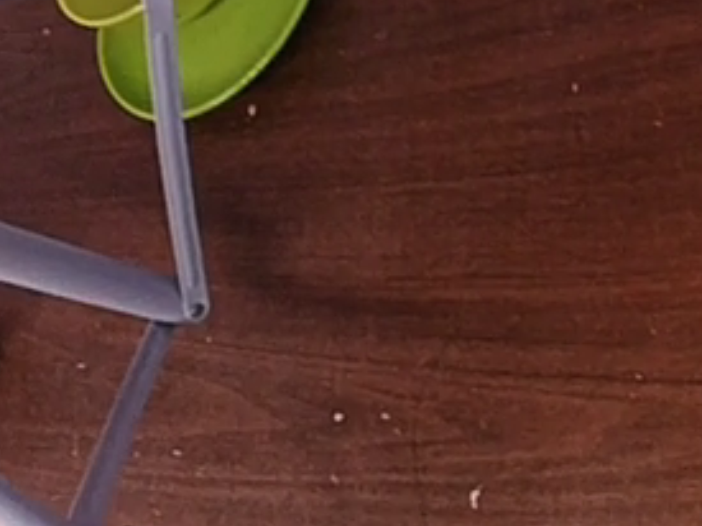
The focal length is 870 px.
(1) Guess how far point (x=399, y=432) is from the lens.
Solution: About 335 millimeters from the camera.
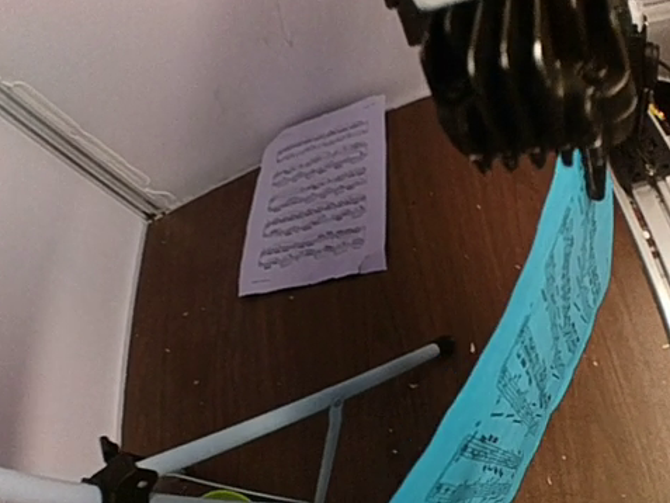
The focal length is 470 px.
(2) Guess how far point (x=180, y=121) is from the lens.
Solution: About 728 millimeters from the camera.
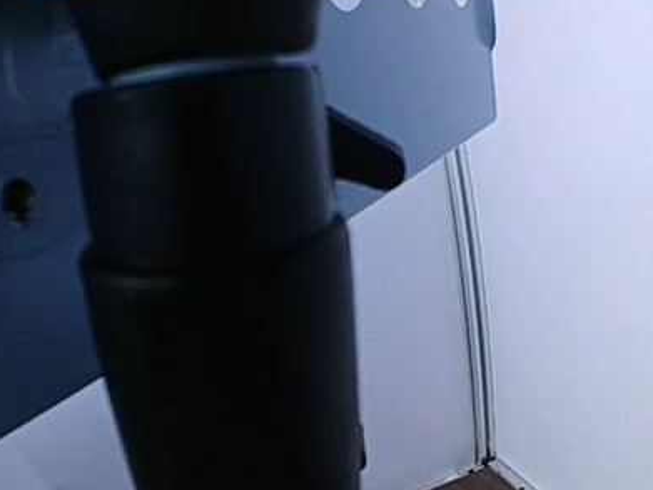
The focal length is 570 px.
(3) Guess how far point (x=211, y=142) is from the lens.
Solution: About 43 millimeters from the camera.
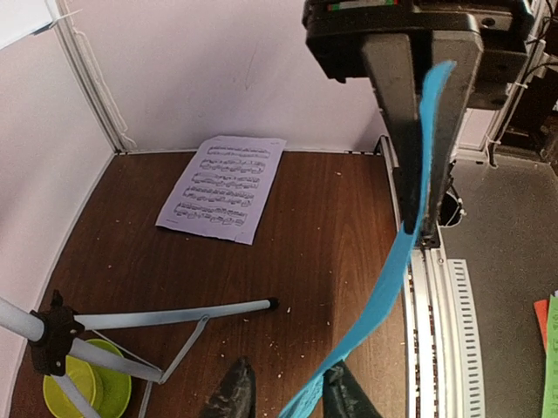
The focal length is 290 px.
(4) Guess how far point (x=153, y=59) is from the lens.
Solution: About 553 millimeters from the camera.
